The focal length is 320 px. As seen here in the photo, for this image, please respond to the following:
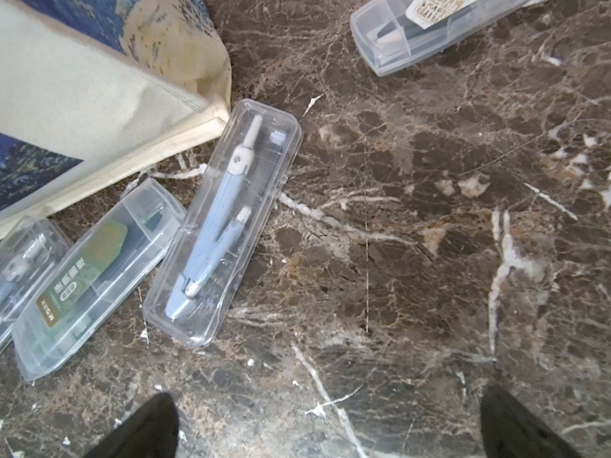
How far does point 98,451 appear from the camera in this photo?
74 mm

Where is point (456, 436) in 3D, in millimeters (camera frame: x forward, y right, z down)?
(154, 76, 97)

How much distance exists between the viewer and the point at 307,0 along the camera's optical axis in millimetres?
219

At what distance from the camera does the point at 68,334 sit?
205 millimetres

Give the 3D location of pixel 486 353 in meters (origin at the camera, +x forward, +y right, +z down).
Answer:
(0.156, 0.094, 0.060)

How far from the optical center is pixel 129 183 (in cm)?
23.2

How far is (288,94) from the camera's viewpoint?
0.211 m

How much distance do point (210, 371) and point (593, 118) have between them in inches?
10.01

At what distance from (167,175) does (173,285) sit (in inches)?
2.98

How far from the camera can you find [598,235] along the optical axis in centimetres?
15.1

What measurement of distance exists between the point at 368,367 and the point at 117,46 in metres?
0.189

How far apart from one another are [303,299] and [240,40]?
6.91 inches

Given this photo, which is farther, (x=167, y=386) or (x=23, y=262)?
(x=23, y=262)

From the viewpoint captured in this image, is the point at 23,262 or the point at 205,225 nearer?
the point at 205,225

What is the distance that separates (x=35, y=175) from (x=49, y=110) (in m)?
0.052

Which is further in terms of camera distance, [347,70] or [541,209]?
[347,70]

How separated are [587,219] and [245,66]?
0.736ft

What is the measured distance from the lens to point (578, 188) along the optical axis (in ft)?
0.515

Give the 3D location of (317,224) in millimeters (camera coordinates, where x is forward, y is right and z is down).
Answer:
(191, 8, -2)

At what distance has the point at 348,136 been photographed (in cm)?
19.5

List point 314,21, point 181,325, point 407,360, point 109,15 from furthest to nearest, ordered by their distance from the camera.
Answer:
point 314,21 → point 181,325 → point 407,360 → point 109,15

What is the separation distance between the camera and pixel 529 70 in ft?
0.569

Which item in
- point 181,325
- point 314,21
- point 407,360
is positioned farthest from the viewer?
point 314,21
